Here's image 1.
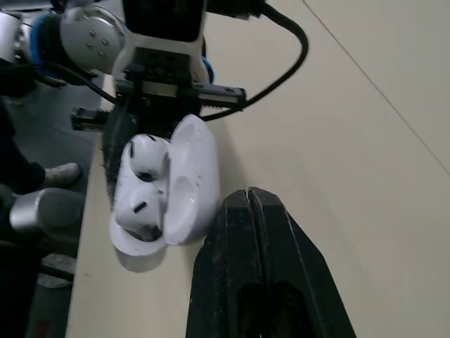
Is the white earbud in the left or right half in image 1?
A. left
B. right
A. left

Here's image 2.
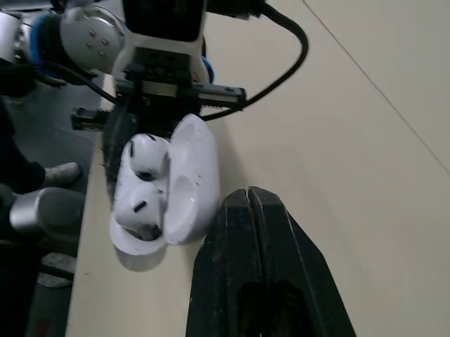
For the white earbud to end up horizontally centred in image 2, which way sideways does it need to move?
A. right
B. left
A. right

